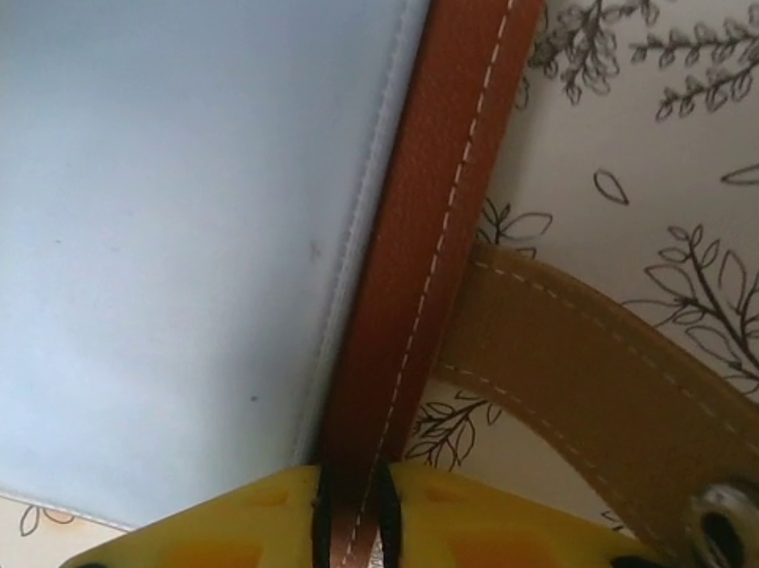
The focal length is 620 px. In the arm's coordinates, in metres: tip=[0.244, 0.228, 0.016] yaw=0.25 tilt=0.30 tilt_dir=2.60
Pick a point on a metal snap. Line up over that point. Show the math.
Metal snap: pixel (725, 541)
Going straight down, the gripper lands at: (356, 491)
Gap right in the image ≈ 0.044 m
Gap up in the image ≈ 0.010 m, ignoring height (the point only appears below the landing spot because of the viewpoint)
Image right, in the arm's axes = (cos(yaw), sin(yaw)) = (cos(0.25), sin(0.25)) = (0.969, 0.247)
Image up, in the arm's axes = (-sin(yaw), cos(yaw)) = (-0.247, 0.969)
Move = gap right · image right + gap up · image up = 0.044 · (0.969, 0.247) + 0.010 · (-0.247, 0.969) = (0.040, 0.021) m
New position = tip + move = (0.244, 0.228) + (0.040, 0.021) = (0.284, 0.249) m
Length of the move = √(0.040² + 0.021²) = 0.045 m
Lined up before moving (within 0.02 m)? 0.045 ≥ 0.02, so no
